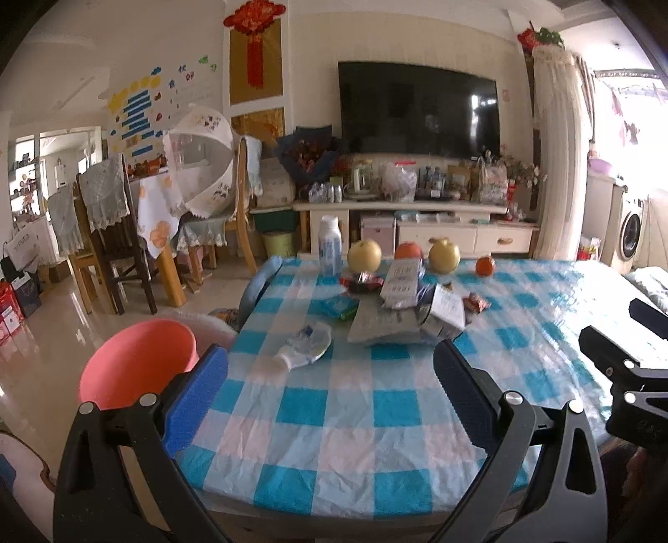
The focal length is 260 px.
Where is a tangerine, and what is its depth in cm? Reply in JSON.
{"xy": [485, 265], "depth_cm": 54.1}
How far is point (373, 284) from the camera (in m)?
0.396
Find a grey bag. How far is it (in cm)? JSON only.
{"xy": [378, 322], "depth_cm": 34.2}
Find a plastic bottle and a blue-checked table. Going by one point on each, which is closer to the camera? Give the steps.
Plastic bottle: pixel (330, 247), depth: about 56.7 cm
Blue-checked table: pixel (334, 409), depth: about 26.9 cm
Compare the depths: 26.9 < 56.7
Closer to the camera: blue-checked table
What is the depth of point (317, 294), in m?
0.524
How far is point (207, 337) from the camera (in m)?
0.410
